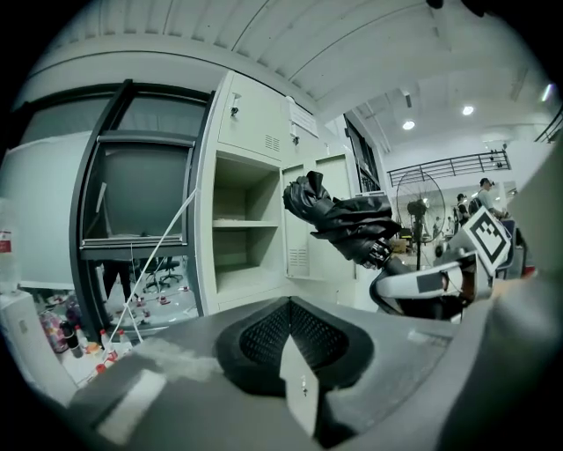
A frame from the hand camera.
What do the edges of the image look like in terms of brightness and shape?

The corners are black and the view is curved, as from a fisheye lens.

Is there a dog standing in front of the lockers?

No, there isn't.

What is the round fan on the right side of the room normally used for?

It is used to blow air around and keep people cool.

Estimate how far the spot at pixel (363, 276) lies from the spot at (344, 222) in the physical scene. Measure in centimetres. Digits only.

90.8

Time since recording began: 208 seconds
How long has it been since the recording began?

208 seconds

